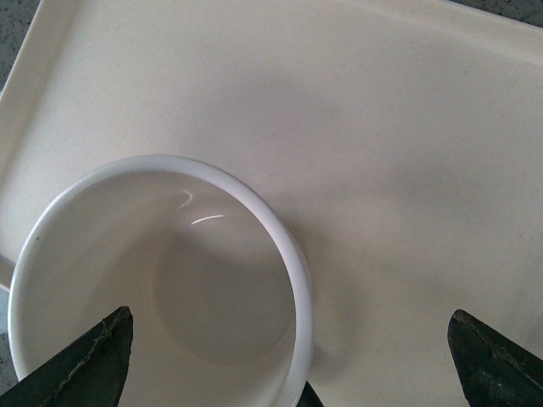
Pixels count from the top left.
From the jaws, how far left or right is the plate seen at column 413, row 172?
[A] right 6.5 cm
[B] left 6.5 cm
[A] right 6.5 cm
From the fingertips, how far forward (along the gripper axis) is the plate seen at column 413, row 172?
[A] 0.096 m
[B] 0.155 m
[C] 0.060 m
[A] 0.096 m
